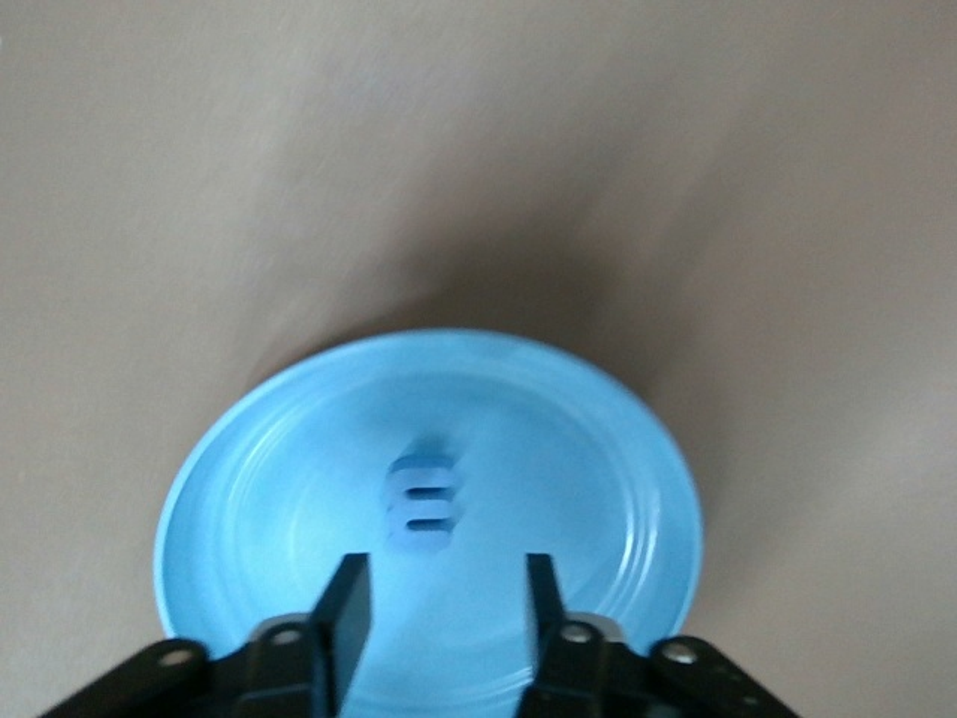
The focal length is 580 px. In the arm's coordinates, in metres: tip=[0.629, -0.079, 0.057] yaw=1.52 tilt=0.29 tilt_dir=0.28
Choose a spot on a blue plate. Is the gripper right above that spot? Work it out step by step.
Blue plate: at (446, 452)
Where the gripper would land: (440, 484)
Offset right in the image ≈ 0.002 m
Offset up in the image ≈ 0.012 m
Image right, in the arm's axes = (cos(yaw), sin(yaw)) = (cos(1.52), sin(1.52)) = (0.051, 0.999)
Image up, in the arm's axes = (-sin(yaw), cos(yaw)) = (-0.999, 0.051)
Move = offset right × image right + offset up × image up = 0.002 × (0.051, 0.999) + 0.012 × (-0.999, 0.051) = (-0.012, 0.003) m
Goal = tip + move = (0.629, -0.079) + (-0.012, 0.003) = (0.617, -0.076) m
Length of the move = √((-0.012)² + 0.003²) = 0.012 m
Lined up (within 0.02 m)? 0.012 < 0.02, so yes
